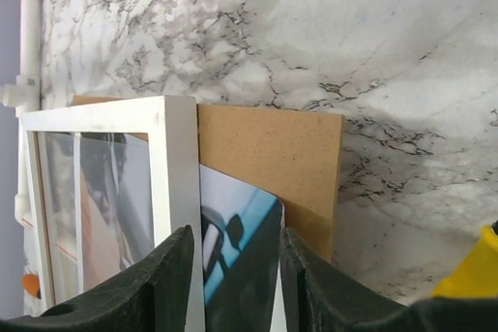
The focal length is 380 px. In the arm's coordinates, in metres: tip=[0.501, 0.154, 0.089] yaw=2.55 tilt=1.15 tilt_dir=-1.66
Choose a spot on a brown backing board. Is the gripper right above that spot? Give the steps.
Brown backing board: at (283, 153)
Spot straight below the gripper: (339, 227)
Gap right in the image ≈ 0.002 m
Gap up in the image ≈ 0.035 m
Image right, in the arm's axes = (cos(yaw), sin(yaw)) = (cos(2.55), sin(2.55)) = (-0.830, 0.558)
Image up, in the arm's axes = (-sin(yaw), cos(yaw)) = (-0.558, -0.830)
Move = gap right * image right + gap up * image up = 0.002 * (-0.830, 0.558) + 0.035 * (-0.558, -0.830) = (-0.021, -0.028) m
Goal = tip + move = (0.501, 0.154) + (-0.021, -0.028) = (0.480, 0.126) m
Length of the move = sqrt((-0.021)^2 + (-0.028)^2) = 0.035 m
Lined up (within 0.02 m)? 0.035 >= 0.02, so no
